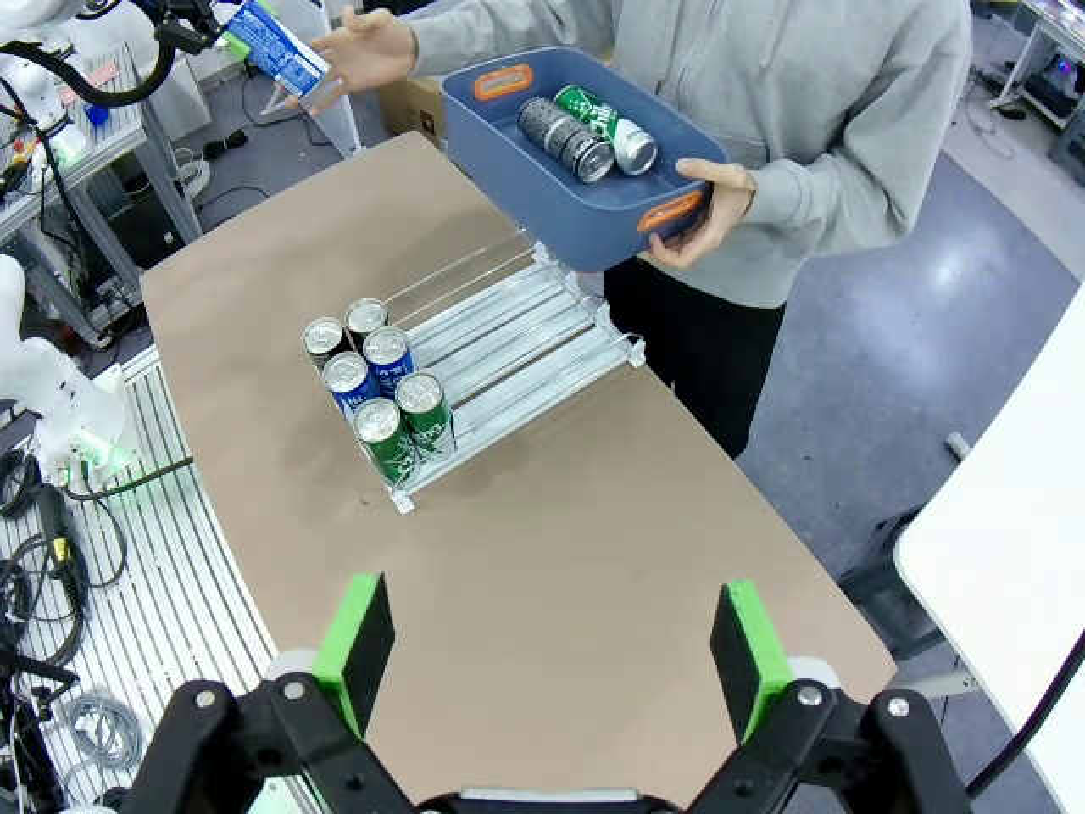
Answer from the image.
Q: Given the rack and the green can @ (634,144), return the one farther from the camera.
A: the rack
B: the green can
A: A
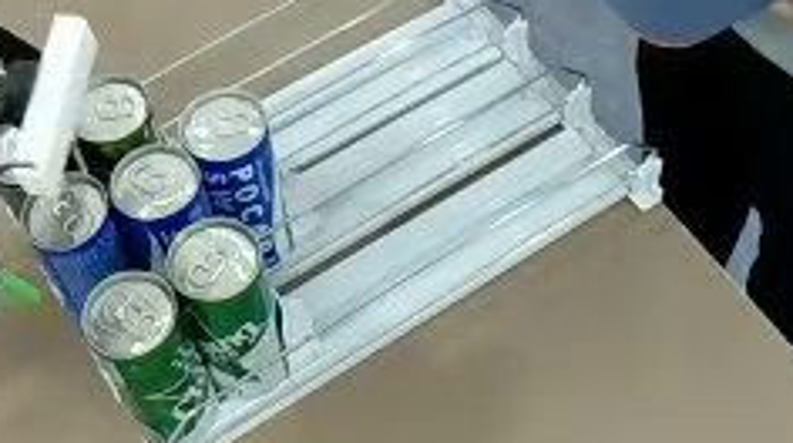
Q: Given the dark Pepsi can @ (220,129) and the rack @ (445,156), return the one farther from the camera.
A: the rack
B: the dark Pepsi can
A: A
